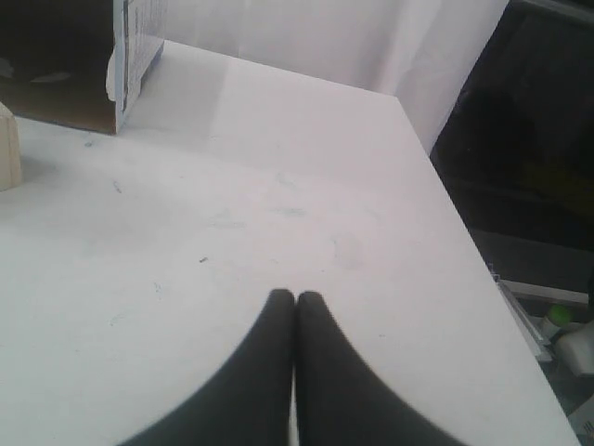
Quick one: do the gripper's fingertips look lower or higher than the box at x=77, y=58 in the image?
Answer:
Lower.
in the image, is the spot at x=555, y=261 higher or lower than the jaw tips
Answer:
Higher.
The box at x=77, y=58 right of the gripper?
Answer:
No.
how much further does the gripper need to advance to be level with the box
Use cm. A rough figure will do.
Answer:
32 cm.
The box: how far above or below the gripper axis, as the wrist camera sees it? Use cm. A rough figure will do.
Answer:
Up 5 cm.
